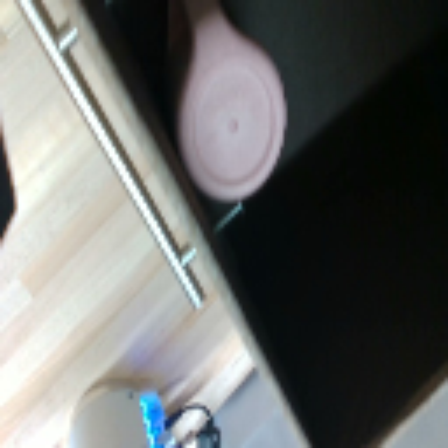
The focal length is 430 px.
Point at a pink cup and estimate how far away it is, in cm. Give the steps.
Pixel: (232, 110)
Edges: (180, 105), (285, 105)
Span in the image = 285 - 180 = 105 px
Physical span: about 6.8 cm
Distance from the camera = focal length * physical span / span in the image = 430 * 6.8 / 105 = 27.8 cm
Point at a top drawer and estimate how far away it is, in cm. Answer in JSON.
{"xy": [351, 264], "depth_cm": 36.2}
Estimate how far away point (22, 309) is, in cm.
63.7
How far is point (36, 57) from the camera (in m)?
0.538
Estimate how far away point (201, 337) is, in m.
0.766
